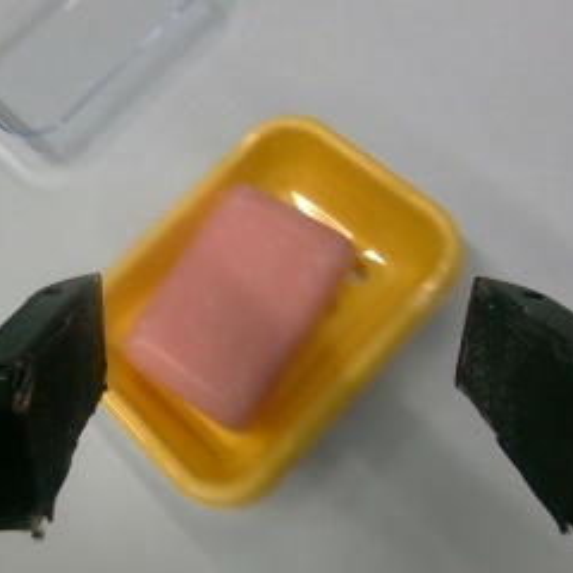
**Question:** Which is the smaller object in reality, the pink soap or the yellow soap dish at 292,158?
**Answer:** the pink soap

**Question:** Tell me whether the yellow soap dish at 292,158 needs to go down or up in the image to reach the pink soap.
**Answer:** down

